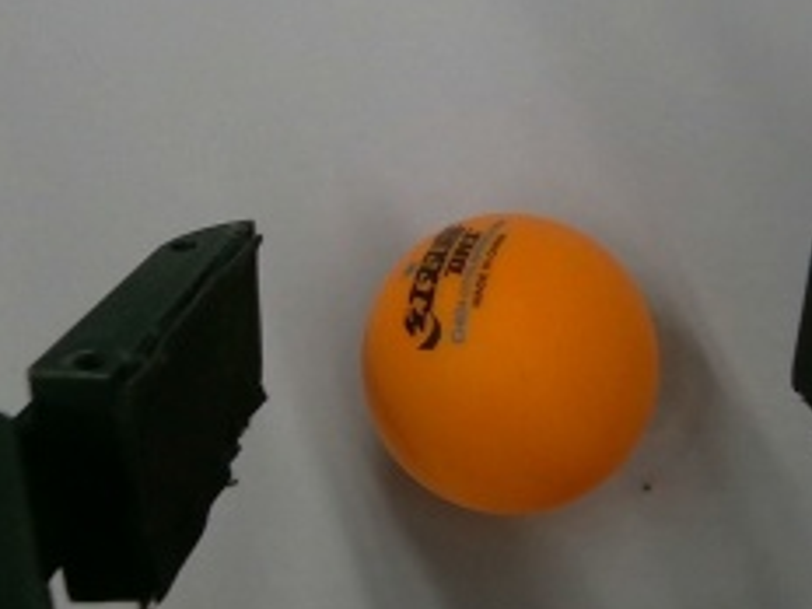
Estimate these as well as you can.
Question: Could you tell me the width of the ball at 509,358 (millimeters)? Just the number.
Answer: 39

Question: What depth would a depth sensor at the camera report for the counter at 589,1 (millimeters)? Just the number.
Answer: 142

